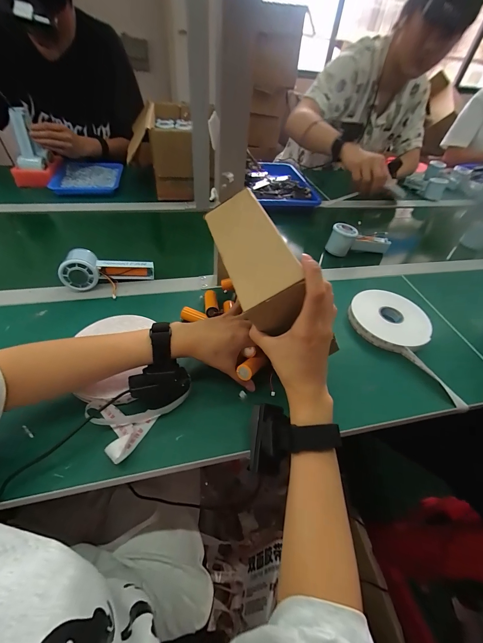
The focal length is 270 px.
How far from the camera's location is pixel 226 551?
2.185 ft

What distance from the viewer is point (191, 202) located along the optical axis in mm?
760

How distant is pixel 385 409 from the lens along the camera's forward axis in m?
0.446

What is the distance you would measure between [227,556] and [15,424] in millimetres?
613

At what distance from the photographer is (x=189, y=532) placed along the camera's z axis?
42.6 centimetres

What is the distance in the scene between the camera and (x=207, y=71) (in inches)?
21.88

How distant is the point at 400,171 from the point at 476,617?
1448mm

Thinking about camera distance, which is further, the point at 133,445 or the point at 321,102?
the point at 321,102

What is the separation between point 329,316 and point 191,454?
0.222 m

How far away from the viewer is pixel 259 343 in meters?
0.296

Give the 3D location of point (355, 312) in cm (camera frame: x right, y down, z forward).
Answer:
(20.5, -1.6, 48.3)

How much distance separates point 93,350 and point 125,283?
0.712 feet

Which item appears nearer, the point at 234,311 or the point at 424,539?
the point at 234,311

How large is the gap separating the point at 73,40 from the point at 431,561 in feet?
5.004

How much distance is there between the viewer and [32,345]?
0.295 metres

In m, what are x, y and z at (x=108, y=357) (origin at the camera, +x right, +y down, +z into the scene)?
(-0.159, 0.043, 0.322)

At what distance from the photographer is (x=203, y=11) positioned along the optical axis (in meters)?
0.449

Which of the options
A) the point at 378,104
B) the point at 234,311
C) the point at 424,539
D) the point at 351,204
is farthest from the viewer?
the point at 378,104

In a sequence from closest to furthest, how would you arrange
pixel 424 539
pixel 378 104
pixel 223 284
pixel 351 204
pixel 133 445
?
pixel 133 445
pixel 223 284
pixel 424 539
pixel 351 204
pixel 378 104

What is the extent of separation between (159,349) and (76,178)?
0.744m

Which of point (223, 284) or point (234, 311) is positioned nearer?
point (234, 311)

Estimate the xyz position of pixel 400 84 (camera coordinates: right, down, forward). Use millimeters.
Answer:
(517, -771, 877)

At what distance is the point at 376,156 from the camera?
676mm
